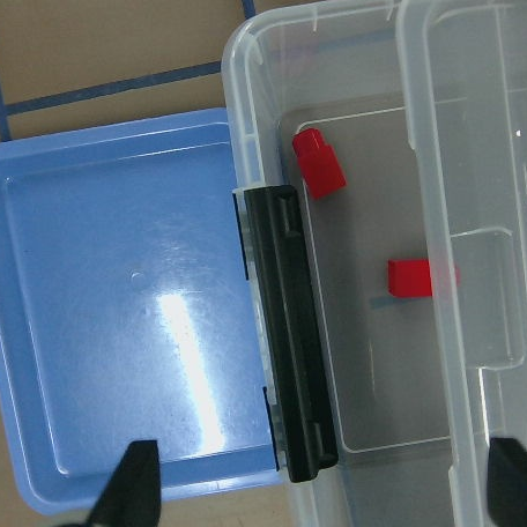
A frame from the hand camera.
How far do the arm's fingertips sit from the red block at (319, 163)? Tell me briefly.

Looks like 318 mm.

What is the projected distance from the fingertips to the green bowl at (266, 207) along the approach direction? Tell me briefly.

This photo doesn't show any green bowl.

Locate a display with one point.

I can't tell, because I don't see any display.

